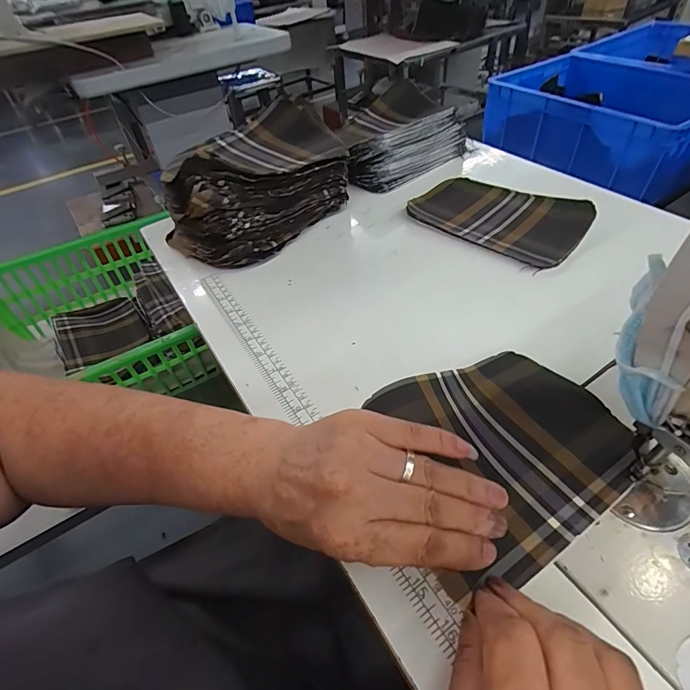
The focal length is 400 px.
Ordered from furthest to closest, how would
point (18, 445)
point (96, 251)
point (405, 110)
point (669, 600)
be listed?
1. point (96, 251)
2. point (405, 110)
3. point (18, 445)
4. point (669, 600)

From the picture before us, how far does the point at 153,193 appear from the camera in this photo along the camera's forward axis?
6.429 ft

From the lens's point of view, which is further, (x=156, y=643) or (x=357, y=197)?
(x=357, y=197)

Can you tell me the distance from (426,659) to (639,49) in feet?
6.918

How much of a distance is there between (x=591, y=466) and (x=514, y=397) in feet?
0.222

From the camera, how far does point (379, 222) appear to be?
1.720 ft

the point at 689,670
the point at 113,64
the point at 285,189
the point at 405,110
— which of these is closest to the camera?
the point at 689,670

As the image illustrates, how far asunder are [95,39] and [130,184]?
44.37 inches

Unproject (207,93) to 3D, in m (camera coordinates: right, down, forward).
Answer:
(-0.549, -1.006, 1.601)

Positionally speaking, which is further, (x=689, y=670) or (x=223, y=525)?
(x=223, y=525)

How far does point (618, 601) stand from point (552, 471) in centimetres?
7.5

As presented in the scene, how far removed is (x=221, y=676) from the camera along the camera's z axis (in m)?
0.240

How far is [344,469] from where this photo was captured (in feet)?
0.628

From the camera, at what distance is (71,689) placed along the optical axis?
180 mm

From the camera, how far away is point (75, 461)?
0.255m

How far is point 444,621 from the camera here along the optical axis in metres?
0.226

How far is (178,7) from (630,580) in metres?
2.190

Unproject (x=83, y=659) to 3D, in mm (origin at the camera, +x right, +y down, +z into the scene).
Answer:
(-124, 149, 189)

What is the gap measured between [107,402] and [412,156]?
503 millimetres

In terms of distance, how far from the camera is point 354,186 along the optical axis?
22.91 inches

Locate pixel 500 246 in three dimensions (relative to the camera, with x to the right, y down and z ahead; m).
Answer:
(0.176, -0.111, 0.453)

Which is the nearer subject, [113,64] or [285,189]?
[285,189]

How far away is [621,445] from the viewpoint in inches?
11.13
